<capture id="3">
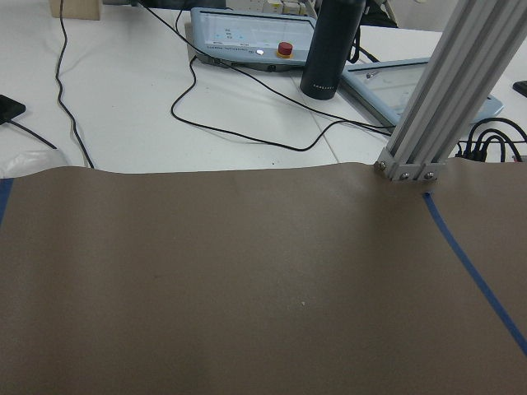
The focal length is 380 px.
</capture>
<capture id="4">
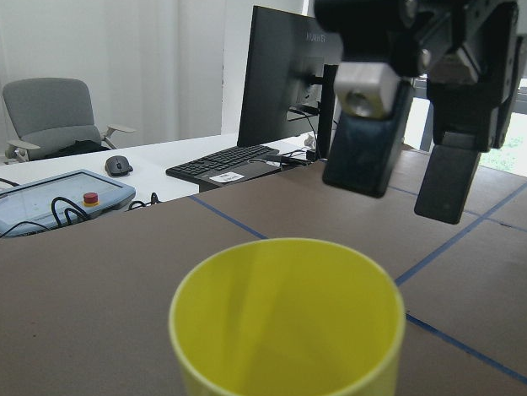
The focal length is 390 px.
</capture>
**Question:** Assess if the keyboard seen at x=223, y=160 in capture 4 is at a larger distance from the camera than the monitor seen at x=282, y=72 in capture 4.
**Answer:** yes

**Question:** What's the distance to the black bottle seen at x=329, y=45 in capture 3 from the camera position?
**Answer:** 26.0 inches from the camera.

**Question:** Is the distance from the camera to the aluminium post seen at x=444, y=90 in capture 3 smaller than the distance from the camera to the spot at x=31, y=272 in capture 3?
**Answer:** no

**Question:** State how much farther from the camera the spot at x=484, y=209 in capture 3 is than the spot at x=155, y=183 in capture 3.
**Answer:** That's about 2.2 inches.

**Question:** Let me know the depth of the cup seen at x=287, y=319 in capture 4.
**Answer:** It's about 6.2 inches away.

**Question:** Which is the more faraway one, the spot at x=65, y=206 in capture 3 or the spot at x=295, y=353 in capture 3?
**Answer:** Farther: the spot at x=65, y=206 in capture 3

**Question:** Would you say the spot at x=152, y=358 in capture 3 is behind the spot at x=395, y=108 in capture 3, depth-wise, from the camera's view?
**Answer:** no

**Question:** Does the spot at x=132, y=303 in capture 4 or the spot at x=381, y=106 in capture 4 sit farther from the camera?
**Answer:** the spot at x=132, y=303 in capture 4

